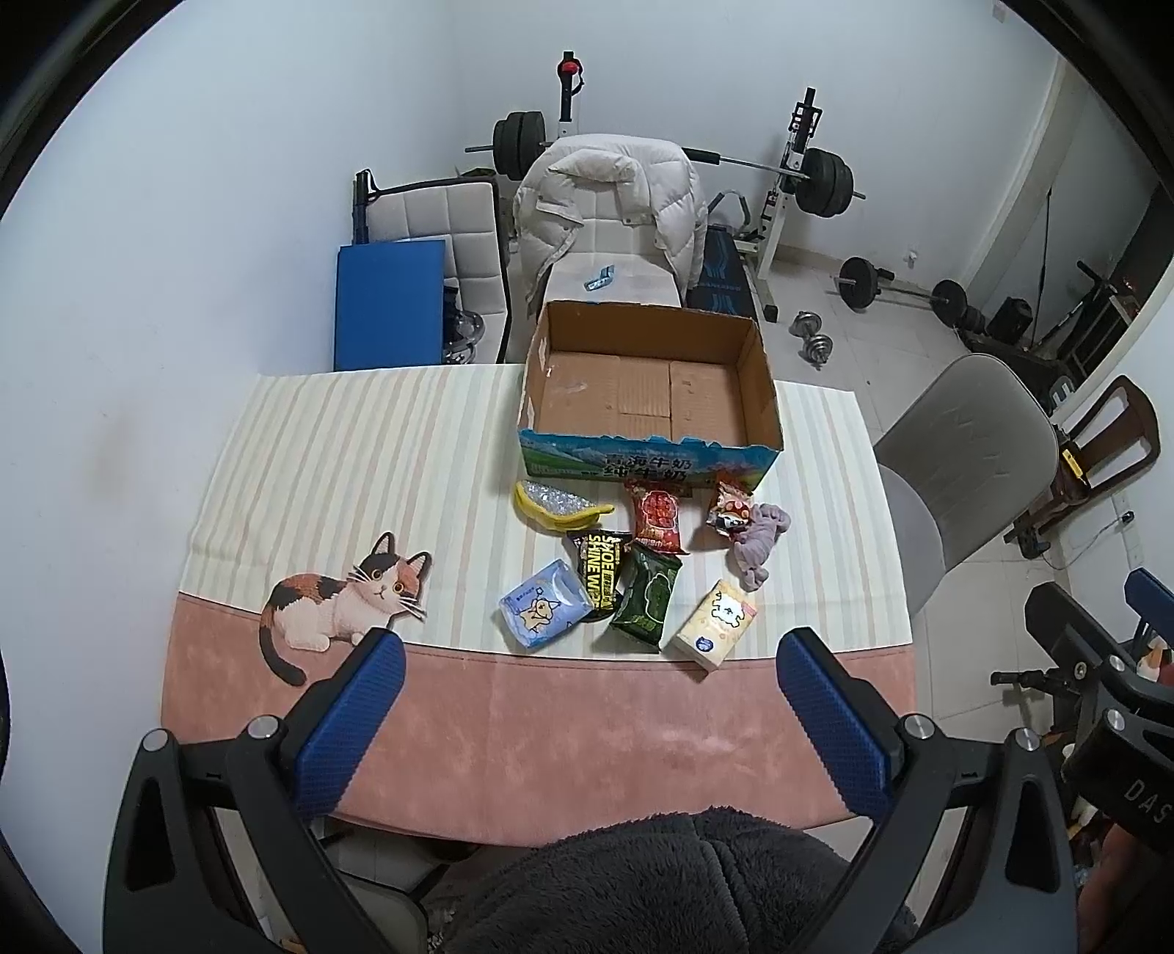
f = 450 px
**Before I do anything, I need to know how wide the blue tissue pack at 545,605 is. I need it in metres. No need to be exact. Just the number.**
0.10

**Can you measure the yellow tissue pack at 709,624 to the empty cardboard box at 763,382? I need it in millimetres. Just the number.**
348

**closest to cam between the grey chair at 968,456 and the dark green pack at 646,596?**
dark green pack

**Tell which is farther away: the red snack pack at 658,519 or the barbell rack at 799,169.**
barbell rack

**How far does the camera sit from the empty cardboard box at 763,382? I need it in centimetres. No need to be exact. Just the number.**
60

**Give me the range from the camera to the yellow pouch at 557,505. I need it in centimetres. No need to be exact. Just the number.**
58

